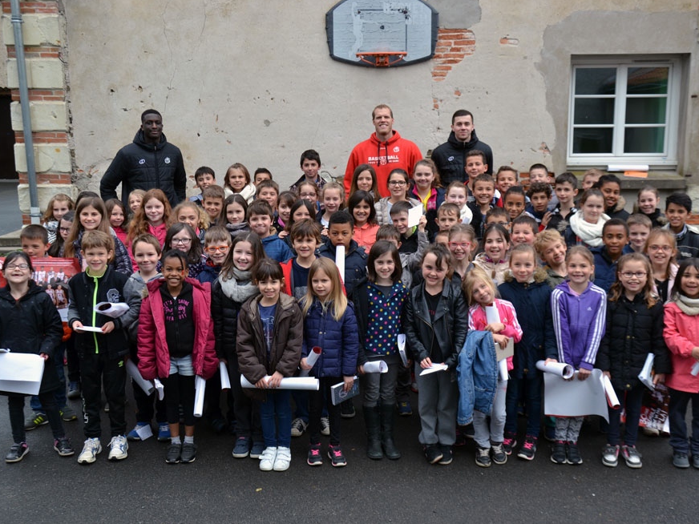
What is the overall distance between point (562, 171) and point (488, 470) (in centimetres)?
494

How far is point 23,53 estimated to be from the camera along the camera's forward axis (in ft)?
26.3

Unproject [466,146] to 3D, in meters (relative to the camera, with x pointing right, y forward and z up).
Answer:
(1.19, 6.60, 1.18)

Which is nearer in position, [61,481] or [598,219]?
[61,481]

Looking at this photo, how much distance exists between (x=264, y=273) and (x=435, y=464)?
1.68 meters

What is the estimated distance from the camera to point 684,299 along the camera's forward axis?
413 centimetres

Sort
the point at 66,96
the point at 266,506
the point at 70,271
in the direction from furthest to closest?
the point at 66,96 → the point at 70,271 → the point at 266,506

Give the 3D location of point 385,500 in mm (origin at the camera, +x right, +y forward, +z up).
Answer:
(212, 3845, -1411)

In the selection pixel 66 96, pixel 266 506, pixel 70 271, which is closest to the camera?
pixel 266 506

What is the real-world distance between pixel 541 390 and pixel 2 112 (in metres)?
27.0

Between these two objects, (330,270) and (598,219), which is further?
(598,219)

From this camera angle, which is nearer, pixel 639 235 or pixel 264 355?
pixel 264 355

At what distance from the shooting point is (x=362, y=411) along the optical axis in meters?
4.95

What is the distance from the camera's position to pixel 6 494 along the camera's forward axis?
398cm

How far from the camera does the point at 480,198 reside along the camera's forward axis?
5.81m

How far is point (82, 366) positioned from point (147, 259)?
85 cm

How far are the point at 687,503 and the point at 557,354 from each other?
112 centimetres

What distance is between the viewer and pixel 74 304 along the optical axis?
439 cm

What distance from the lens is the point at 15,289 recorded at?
426 cm

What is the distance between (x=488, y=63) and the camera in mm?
7892

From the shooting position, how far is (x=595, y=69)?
816 centimetres

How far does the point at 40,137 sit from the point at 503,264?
6324 mm

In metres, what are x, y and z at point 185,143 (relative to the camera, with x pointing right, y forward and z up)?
(-2.05, 8.20, 1.49)
